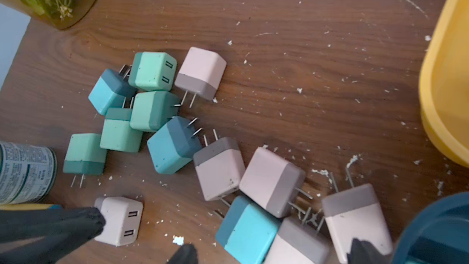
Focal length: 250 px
### I need the width of the teal-blue plug seen at (x=172, y=144).
~2.1 inches

